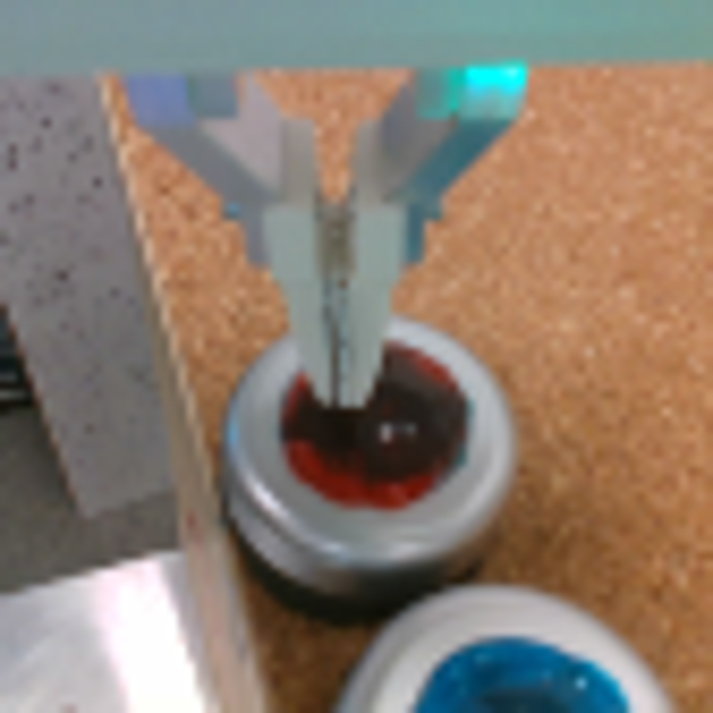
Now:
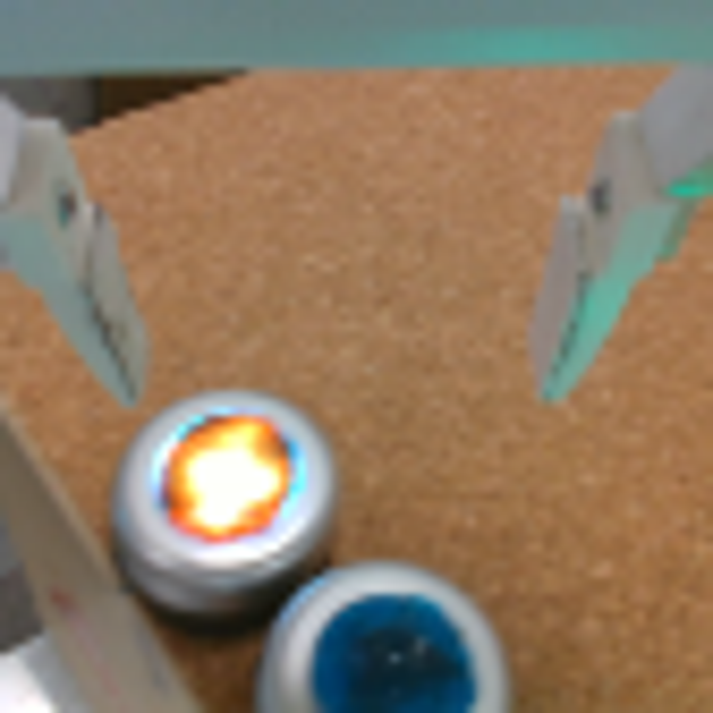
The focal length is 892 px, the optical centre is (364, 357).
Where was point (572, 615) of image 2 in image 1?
out of view
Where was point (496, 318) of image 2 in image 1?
out of view
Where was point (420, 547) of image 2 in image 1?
[600, 590]
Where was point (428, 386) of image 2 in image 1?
[663, 390]
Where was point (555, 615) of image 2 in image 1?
out of view
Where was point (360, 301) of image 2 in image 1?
[601, 265]
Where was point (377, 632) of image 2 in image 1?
[517, 692]
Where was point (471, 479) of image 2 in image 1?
[692, 524]
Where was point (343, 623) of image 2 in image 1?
[473, 663]
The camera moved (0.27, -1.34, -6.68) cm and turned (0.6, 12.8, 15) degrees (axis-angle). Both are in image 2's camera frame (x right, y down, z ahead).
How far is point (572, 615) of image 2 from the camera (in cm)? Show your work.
In image 1: out of view, so can't triangulate
Estimated depth: about 28.6 cm
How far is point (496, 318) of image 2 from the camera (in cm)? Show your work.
In image 1: out of view, so can't triangulate
Estimated depth: about 36.3 cm
